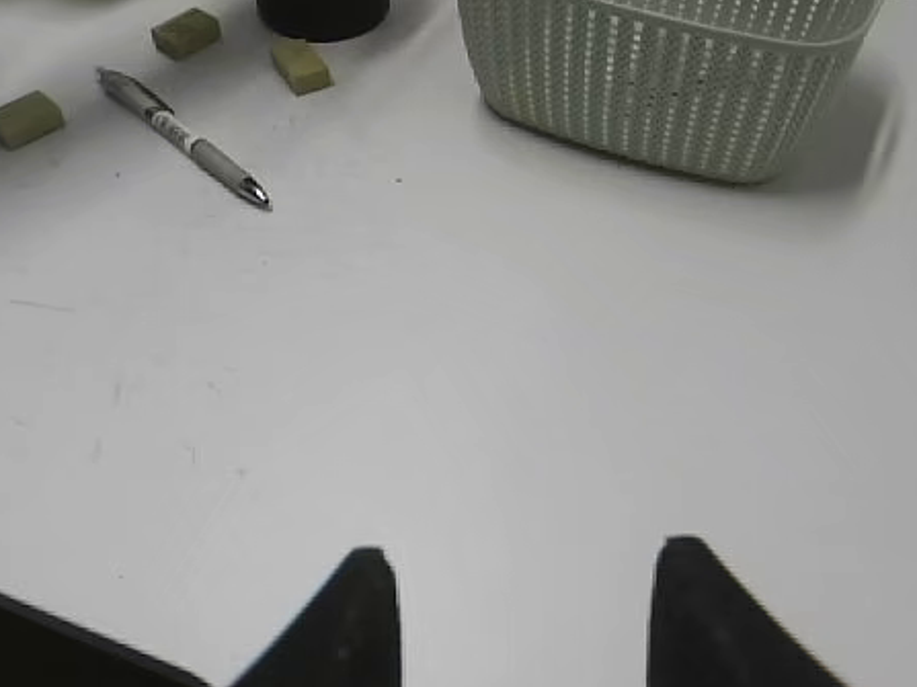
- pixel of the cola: no cola in this image
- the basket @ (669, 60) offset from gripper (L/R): right: 7 centimetres
